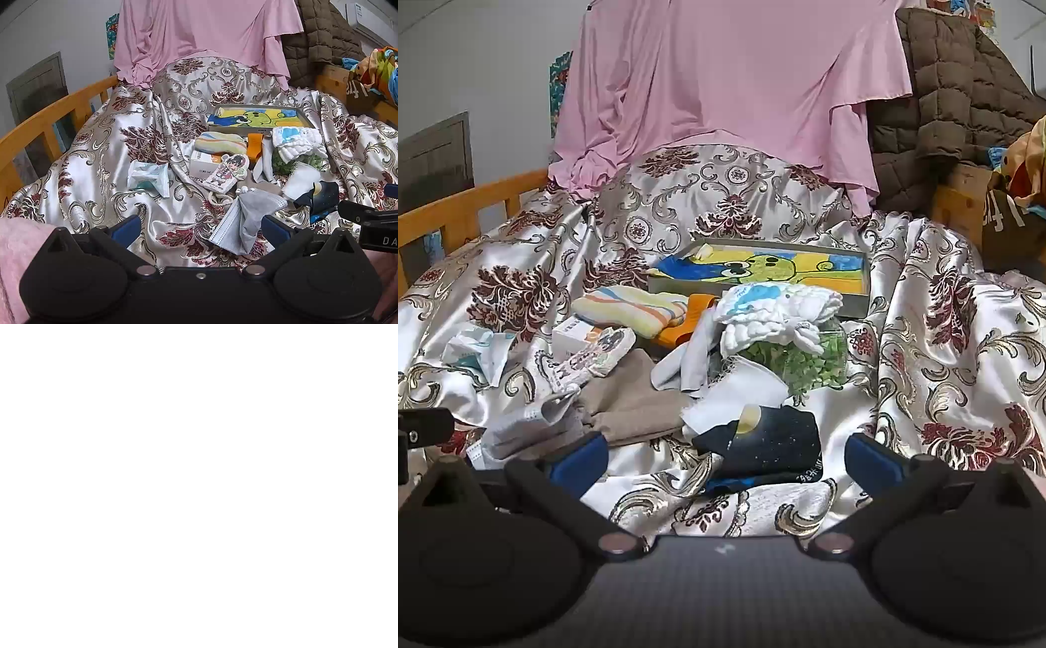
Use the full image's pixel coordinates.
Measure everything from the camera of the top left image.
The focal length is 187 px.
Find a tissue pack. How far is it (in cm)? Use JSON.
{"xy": [147, 177], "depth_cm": 32.1}
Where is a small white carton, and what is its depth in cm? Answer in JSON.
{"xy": [201, 164], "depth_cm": 38.5}
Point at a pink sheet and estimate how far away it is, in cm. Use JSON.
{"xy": [204, 33], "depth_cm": 98.1}
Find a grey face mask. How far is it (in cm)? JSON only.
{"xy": [246, 219], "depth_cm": 19.7}
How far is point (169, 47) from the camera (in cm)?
105.1
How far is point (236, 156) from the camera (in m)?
0.362
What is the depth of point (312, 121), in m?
0.563
